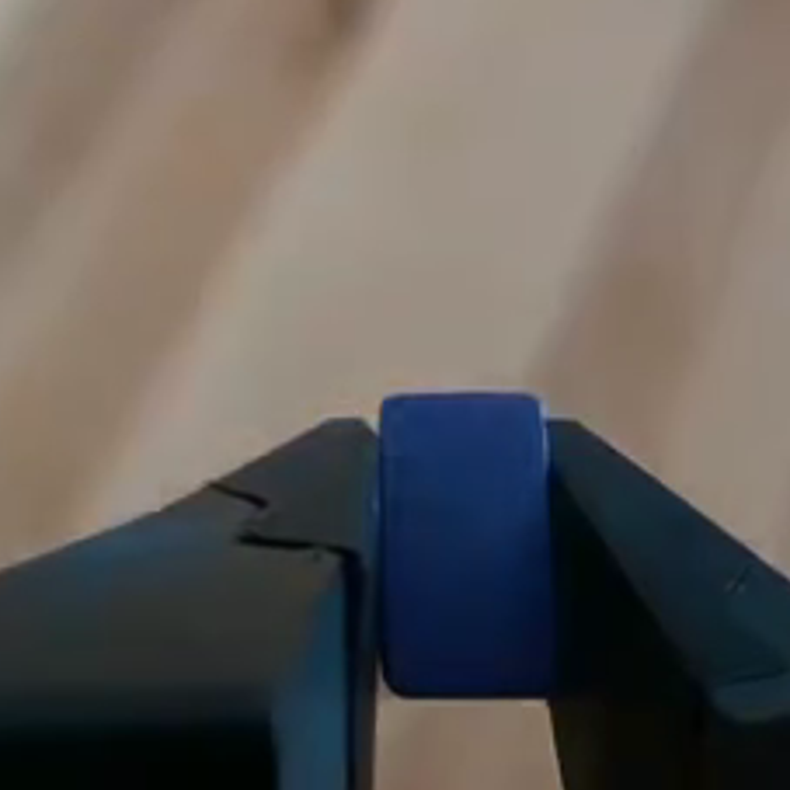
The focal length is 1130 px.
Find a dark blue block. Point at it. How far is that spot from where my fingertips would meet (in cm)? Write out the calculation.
Where the fingertips would meet: pixel (443, 485), depth ~ 11.0 cm
Dark blue block: pixel (457, 534), depth ~ 9.0 cm
Forward = object depth - fingertip depth = 9.0 - 11.0 = -2.0 cm
Right of the fingertips ~ -0.1 cm
Down from the fingertips ~ 0.1 cm
Distance = sqrt(forward**2 + right**2 + down**2) = sqrt((-2.0)**2 + (-0.1)**2 + 0.1**2) = 2.0 cm
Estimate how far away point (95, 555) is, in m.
0.069
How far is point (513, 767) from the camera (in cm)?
29.4
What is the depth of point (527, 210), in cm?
32.1
